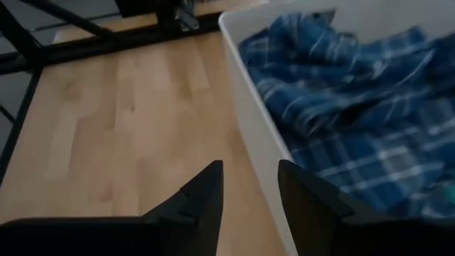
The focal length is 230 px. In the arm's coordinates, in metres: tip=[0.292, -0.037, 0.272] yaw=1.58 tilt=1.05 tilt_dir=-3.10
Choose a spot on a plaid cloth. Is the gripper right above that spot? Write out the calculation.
Plaid cloth: pixel (341, 113)
Where the gripper would land: below the image
Error right in the image ~ 0.082 m
Error up in the image ~ 0.080 m
Image right, in the arm's axes = (cos(yaw), sin(yaw)) = (cos(1.58), sin(1.58)) = (-0.009, 1.000)
Image up, in the arm's axes = (-sin(yaw), cos(yaw)) = (-1.000, -0.009)
Move = error right * image right + error up * image up = 0.082 * (-0.009, 1.000) + 0.080 * (-1.000, -0.009) = (-0.081, 0.081) m
Target = tip + move = (0.292, -0.037) + (-0.081, 0.081) = (0.211, 0.044) m
Distance to move = sqrt((-0.081)**2 + 0.081**2) = 0.115 m
Lined up (within 0.02 m)? 0.115 >= 0.02, so no
